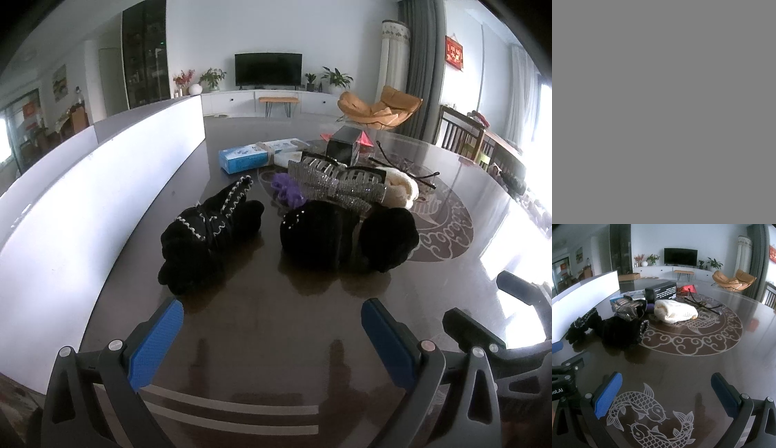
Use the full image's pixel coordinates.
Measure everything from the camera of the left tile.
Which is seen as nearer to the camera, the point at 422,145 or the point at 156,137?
the point at 156,137

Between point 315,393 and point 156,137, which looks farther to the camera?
point 156,137

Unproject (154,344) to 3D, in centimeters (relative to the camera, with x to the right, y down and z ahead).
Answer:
(-5.3, 4.8, 7.7)

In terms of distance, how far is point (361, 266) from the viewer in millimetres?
184

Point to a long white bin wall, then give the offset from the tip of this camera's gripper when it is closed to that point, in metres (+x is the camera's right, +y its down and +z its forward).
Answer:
(103, 183), offset (-0.149, -0.084, 0.011)

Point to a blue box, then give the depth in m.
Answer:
[245, 161], 0.298 m

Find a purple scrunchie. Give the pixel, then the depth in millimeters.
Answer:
[288, 188], 237 millimeters

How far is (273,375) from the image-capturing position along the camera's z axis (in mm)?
120

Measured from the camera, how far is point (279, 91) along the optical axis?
230.2 cm

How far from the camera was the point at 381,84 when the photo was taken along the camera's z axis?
208.9 cm

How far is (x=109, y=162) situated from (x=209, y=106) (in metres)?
2.973

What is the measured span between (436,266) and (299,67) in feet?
9.817

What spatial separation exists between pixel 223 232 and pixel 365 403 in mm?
162

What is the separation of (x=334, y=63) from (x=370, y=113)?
1122 millimetres

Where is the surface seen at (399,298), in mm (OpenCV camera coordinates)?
(112, 53, 160)

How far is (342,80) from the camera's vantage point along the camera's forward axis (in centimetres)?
224.0

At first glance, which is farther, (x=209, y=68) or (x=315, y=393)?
(x=209, y=68)

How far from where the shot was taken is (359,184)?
169 millimetres

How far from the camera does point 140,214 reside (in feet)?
0.707

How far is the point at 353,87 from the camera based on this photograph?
2283 mm
